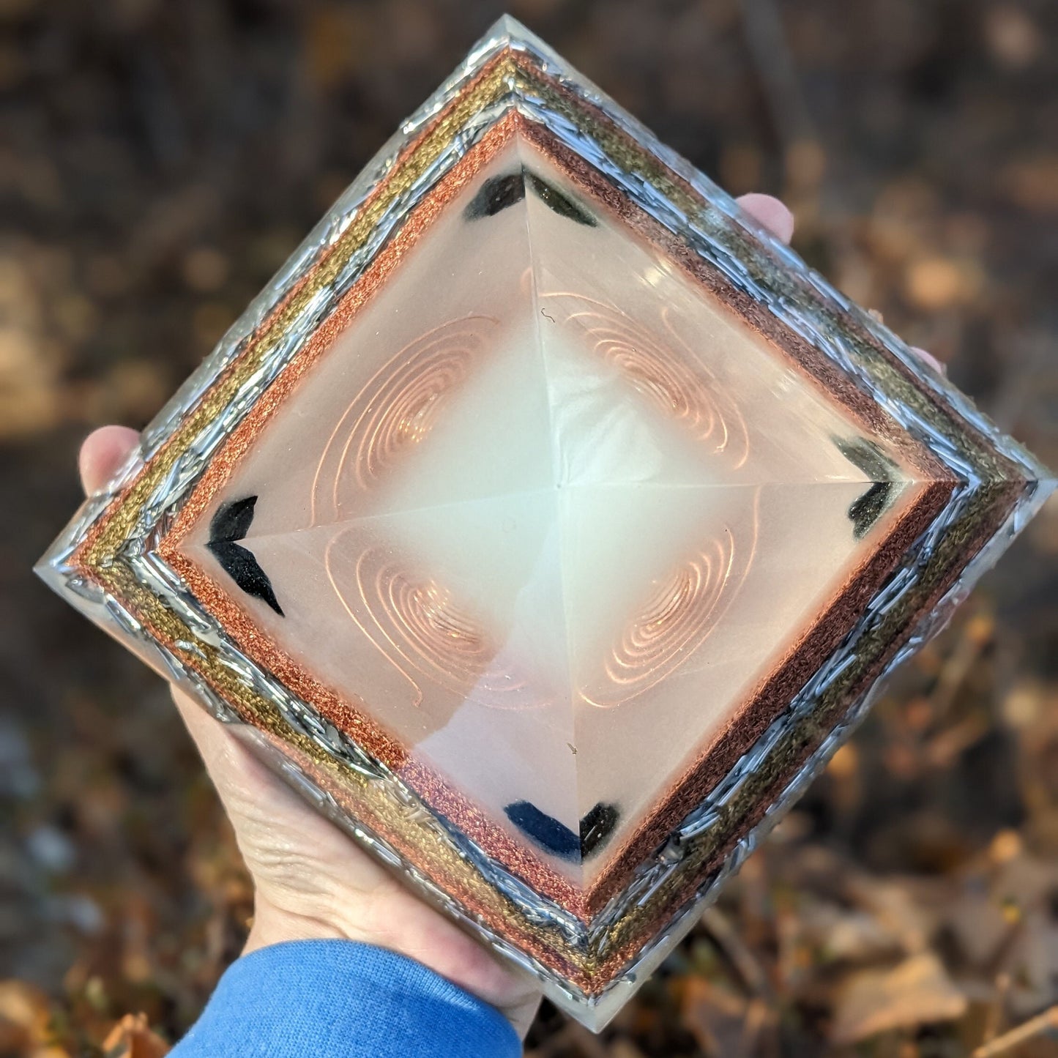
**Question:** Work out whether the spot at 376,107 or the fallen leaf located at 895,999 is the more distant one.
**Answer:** The spot at 376,107

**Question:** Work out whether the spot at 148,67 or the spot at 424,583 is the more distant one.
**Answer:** The spot at 148,67

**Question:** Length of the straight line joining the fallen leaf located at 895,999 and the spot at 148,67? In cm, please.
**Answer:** 83.4 centimeters

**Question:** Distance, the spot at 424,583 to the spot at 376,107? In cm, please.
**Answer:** 61.4 centimeters

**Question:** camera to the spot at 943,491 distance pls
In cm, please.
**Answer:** 67.1 centimeters

